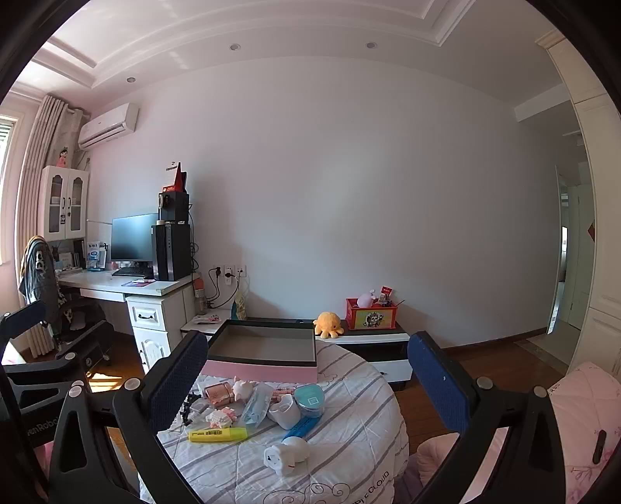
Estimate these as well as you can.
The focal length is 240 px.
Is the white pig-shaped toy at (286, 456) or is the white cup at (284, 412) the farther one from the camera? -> white cup
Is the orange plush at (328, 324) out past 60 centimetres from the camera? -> yes
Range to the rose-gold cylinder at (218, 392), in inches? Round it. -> 16
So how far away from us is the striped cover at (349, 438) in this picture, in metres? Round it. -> 0.33
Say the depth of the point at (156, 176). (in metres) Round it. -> 1.62
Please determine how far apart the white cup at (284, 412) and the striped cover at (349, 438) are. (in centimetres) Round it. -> 12
